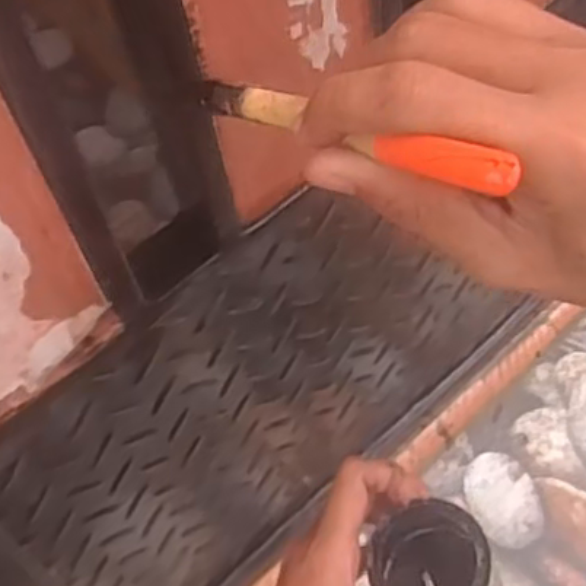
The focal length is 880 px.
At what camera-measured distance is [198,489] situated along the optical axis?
0.609 metres

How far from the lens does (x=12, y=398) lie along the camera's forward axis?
37.8 cm

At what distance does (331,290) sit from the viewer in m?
0.557

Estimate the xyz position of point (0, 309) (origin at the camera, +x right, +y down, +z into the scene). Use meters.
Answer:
(-0.110, 0.005, 0.340)

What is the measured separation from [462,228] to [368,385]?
19.56 inches

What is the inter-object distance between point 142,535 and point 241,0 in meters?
0.380

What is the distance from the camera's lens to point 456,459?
33.47 inches

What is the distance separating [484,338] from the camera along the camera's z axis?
826mm

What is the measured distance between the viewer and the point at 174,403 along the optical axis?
512mm

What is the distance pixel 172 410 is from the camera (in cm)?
51.7

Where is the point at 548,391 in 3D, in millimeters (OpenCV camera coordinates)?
(253, 95, 879)

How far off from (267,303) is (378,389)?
254mm

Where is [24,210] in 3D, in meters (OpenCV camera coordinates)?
(-0.096, -0.030, 0.317)

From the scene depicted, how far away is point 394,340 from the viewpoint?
26.83 inches

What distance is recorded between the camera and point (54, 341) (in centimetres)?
37.4

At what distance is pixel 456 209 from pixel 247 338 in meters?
0.307
